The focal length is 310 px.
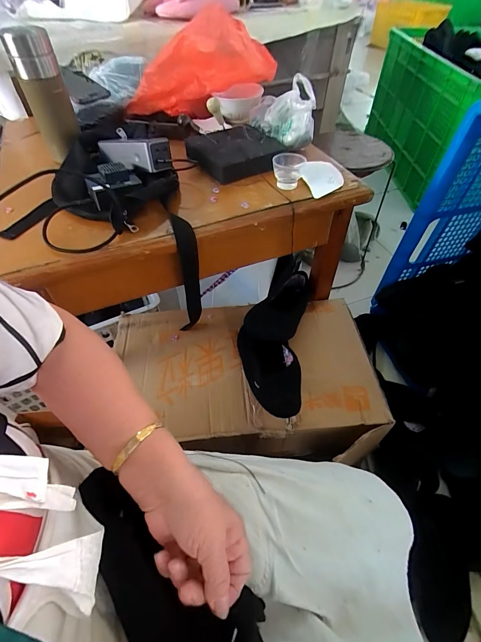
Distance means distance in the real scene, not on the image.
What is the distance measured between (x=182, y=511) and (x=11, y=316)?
8.61 inches

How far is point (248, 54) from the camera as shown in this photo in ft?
1.951

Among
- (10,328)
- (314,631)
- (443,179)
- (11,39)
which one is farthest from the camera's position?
(443,179)

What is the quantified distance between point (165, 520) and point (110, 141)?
576 mm

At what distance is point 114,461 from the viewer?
29.2 centimetres

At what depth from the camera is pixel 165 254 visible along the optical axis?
1.596 ft

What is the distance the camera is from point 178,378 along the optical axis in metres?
0.631

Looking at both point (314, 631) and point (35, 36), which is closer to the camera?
point (314, 631)

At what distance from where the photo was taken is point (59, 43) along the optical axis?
2.406 ft

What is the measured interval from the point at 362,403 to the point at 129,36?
1.000m

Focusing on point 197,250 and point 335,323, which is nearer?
point 197,250

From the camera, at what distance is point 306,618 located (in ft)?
1.118

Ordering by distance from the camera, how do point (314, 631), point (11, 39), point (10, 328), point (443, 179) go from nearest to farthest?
point (10, 328), point (314, 631), point (11, 39), point (443, 179)

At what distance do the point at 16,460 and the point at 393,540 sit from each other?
385mm

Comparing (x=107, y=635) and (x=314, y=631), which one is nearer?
(x=107, y=635)

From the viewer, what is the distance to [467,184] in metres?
0.723

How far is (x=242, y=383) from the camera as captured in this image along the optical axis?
61.7cm

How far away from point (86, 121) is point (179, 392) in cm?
62.0

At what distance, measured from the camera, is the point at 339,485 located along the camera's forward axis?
0.379 m

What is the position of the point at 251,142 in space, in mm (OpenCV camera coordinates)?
(21, -339, 598)

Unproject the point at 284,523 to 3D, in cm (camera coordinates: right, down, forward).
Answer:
(4.9, 22.5, 35.0)

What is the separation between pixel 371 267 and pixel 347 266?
0.099 metres

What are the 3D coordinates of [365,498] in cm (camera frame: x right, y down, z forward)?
(14.7, 20.8, 37.0)
